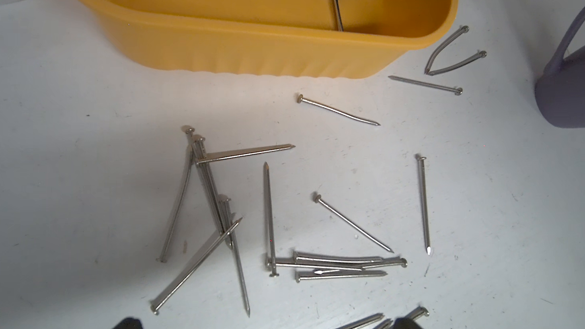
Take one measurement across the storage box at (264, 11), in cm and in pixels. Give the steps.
Real span ≈ 21.8 cm
Edge pixels: (90, 11), (457, 11)
Apparent span = 457 − 90 = 367 px
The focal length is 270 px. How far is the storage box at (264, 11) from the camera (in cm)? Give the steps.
Depth = focal length × real span ÷ apparent span = 270 × 21.8 ÷ 367 = 16.0 cm
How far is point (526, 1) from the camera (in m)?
0.302
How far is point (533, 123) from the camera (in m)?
0.274
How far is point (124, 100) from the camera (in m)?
0.180
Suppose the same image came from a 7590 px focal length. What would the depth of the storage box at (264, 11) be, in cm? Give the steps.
Depth = focal length × real span ÷ apparent span = 7590 × 21.8 ÷ 367 = 450.9 cm
